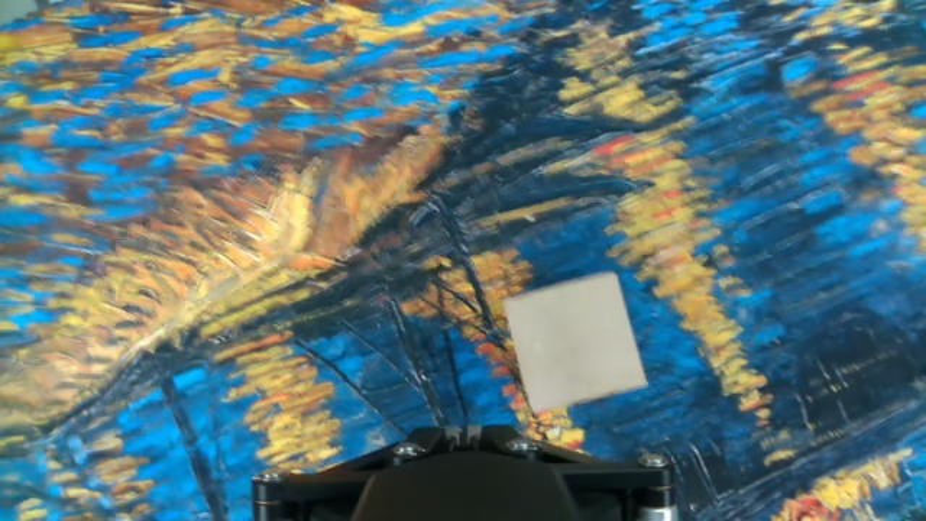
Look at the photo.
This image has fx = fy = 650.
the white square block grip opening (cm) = 5.8
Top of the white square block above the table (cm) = 5.8
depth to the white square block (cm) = 32.9
